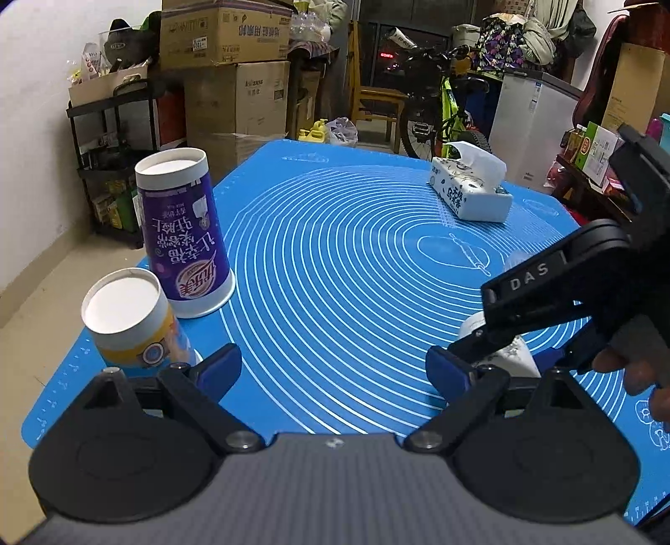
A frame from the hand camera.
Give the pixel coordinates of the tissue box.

470,193

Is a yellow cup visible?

yes

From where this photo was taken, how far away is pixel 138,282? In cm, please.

15.5 cm

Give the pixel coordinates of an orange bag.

not visible

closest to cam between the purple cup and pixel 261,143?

the purple cup

